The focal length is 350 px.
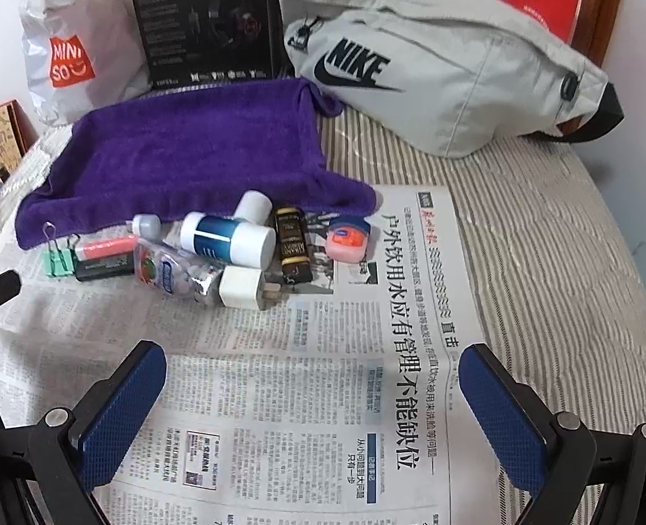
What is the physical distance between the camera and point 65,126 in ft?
1.46

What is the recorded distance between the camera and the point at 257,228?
0.27m

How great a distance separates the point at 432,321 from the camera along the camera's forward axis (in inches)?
9.98

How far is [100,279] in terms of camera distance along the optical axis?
0.900 feet

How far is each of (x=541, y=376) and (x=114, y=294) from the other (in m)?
0.37

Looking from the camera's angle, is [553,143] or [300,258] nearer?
[300,258]

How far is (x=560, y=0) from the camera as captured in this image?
0.30 metres

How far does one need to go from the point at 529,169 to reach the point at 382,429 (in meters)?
0.36

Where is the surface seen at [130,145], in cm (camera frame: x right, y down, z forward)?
(-25.6, -15.4, 38.8)

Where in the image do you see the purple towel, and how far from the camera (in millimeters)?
(194,145), 379 millimeters

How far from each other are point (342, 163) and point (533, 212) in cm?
22.4

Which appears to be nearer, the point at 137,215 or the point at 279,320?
the point at 279,320

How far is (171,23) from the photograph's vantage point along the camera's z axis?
38.7 cm

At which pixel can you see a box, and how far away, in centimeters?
(208,17), 38.5 centimeters

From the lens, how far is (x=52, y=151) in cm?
40.5

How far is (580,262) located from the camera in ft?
0.96

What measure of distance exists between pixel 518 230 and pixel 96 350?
1.340 feet

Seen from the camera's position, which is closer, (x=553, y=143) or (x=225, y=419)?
(x=225, y=419)

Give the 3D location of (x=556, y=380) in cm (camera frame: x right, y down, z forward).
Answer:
(19.0, 9.9, 22.2)

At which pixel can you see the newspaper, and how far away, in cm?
(306, 425), 20.9 cm
